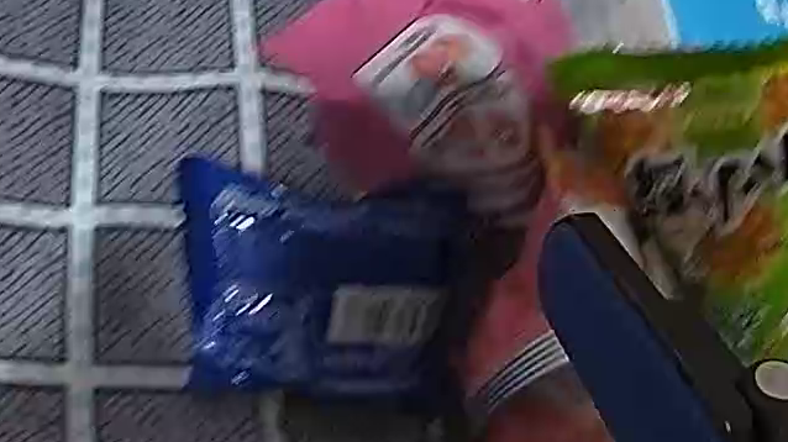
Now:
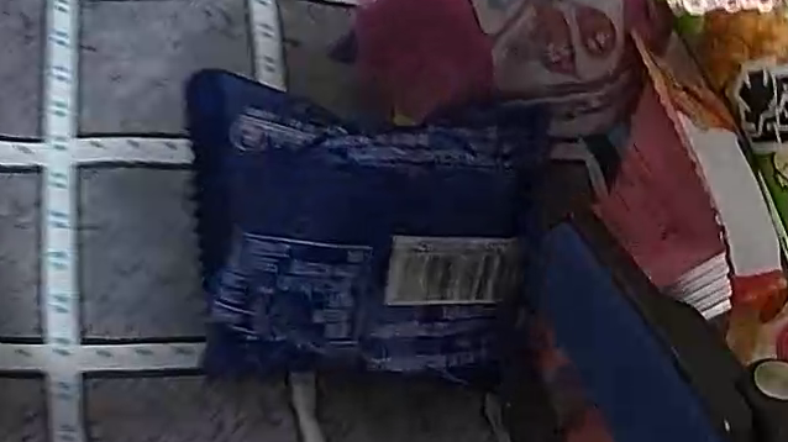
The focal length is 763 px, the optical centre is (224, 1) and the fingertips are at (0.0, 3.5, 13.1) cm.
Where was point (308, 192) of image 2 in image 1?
[272, 251]
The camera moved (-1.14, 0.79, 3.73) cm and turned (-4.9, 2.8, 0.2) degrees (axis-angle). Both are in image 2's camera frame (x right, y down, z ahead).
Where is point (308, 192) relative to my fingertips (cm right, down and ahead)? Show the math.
Match in image 1: (272, 251)
Lens distortion: small
With the camera's turn undone = (272, 251) rotated by (4.9, -2.8, -0.2) degrees = (235, 180)
Disparity in x = 235 - 308 = -73 px
Pixels from centre = 235 - 224 = 11 px
Depth = (focal length * move right - pixels from centre * move ahead) / disparity = (763 * (-1.14) - 11 * 3.73) / (-73) = (-869.82 - 41.03) / (-73) = -910.85 / (-73) = 12.5 cm
Right of the camera = (x - centre x) * depth / focal length = (308 - 224) * 12.5 / 763 = 1.4 cm
Down from the camera = (y - centre y) * depth / focal length = (192 - 1) * 12.5 / 763 = 3.1 cm
From the fingertips = (right, down, depth) - fingertips = (1.4, 3.1, 12.5) - (0.0, 3.5, 13.1) = (1.4, -0.4, -0.6) cm
Between the fingers? yes
